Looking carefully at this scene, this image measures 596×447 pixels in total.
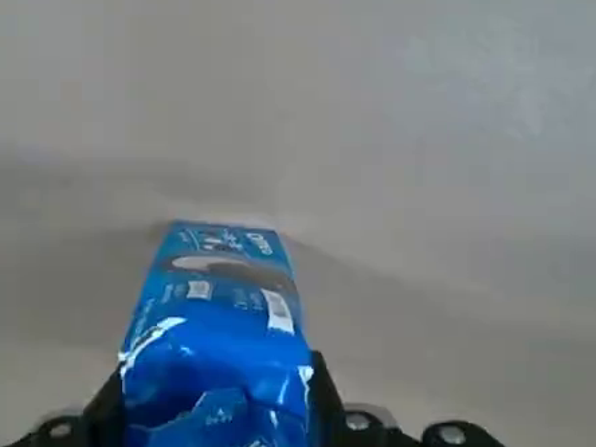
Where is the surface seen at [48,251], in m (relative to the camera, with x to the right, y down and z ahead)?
(-0.147, 0.017, 0.297)

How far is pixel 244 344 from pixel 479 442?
57 mm

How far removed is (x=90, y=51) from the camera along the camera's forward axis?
0.906 feet

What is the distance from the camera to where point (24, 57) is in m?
0.27

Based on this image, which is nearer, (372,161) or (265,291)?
(265,291)

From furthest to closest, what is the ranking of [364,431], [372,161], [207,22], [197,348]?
1. [372,161]
2. [207,22]
3. [197,348]
4. [364,431]

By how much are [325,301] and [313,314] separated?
0.43 inches

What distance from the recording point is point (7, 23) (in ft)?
0.89

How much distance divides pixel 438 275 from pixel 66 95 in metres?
0.24

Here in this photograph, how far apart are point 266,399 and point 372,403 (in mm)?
213

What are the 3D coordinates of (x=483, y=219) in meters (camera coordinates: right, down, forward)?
(0.106, -0.003, 0.308)

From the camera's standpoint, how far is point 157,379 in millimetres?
131

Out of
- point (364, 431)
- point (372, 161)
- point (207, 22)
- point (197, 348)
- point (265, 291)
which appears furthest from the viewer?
point (372, 161)

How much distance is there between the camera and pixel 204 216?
11.74 inches

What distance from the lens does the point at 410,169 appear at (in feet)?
0.98

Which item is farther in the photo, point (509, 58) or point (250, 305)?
point (509, 58)

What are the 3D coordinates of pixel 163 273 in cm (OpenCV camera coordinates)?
(-4.6, 1.7, 17.4)

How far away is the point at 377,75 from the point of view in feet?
0.94

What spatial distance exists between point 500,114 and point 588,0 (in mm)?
76

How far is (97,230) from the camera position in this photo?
29.6 cm

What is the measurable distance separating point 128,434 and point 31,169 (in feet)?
0.69

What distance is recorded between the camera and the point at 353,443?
10.3 cm
